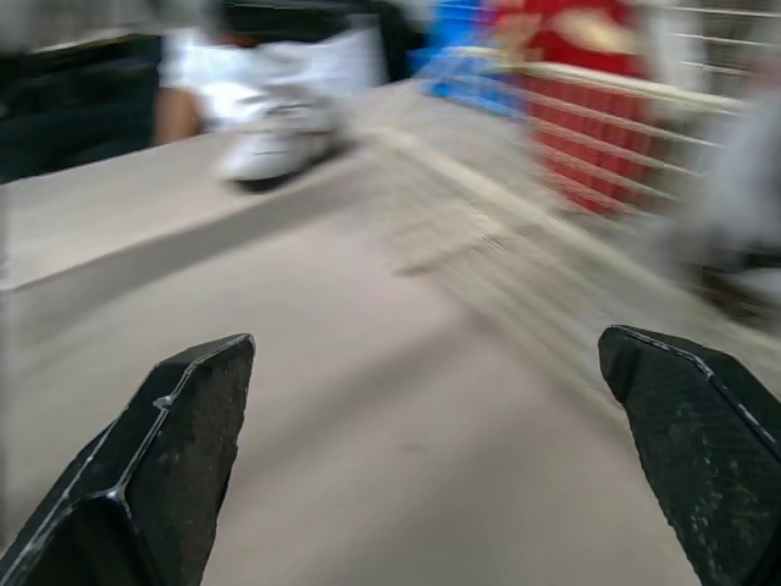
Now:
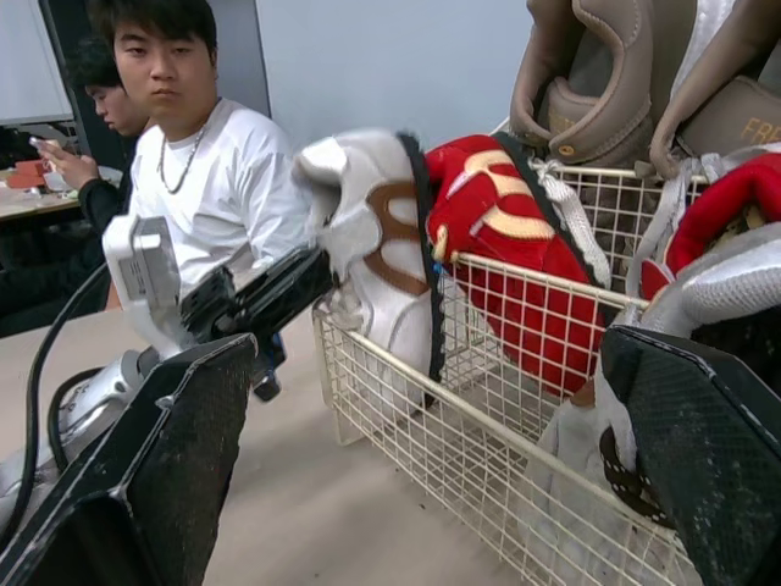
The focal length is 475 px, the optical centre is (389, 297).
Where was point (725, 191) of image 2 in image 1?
out of view
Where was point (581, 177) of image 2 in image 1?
out of view
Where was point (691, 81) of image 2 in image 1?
out of view
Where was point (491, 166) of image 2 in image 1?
out of view
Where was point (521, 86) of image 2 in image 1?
out of view
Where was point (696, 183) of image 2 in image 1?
out of view
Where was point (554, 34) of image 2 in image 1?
out of view
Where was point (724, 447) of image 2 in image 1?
on the gripper
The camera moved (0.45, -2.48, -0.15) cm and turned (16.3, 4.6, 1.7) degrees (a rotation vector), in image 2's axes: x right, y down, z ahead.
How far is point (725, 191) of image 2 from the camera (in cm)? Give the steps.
Match in image 1: out of view, so can't triangulate
Depth ≈ 16.2 cm
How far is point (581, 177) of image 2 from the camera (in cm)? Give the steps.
Match in image 1: out of view, so can't triangulate
Depth ≈ 27.0 cm
